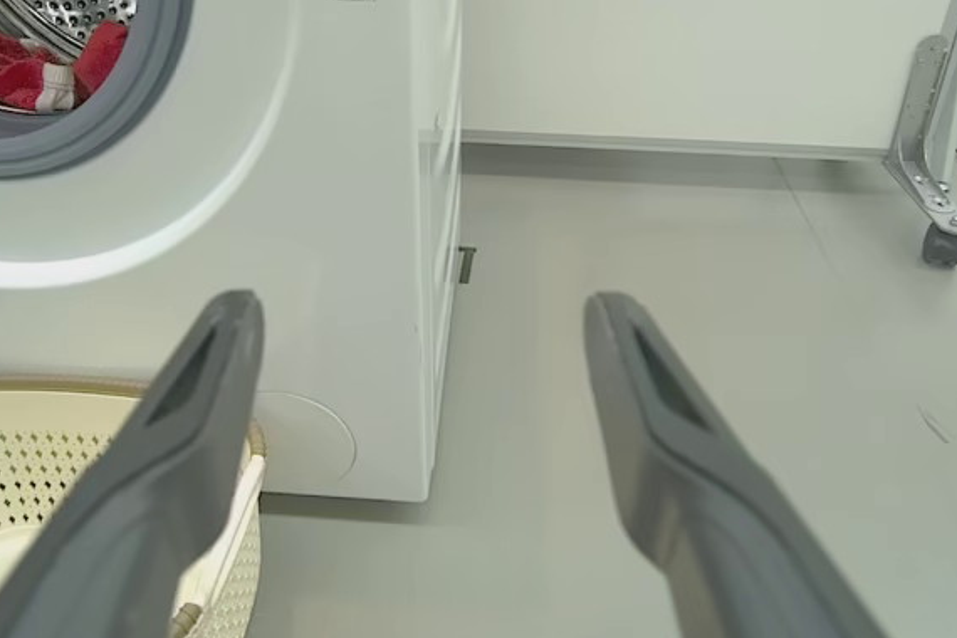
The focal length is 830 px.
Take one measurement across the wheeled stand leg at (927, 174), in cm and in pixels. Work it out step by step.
Actual size ≈ 24.6 cm
Endpoints: (912, 63), (940, 266)
Apparent size = sqrt((940 - 912)^2 + (266 - 63)^2) = 205 px
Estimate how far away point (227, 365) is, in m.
0.087
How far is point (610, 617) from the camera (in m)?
0.559
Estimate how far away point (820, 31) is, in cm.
95.9
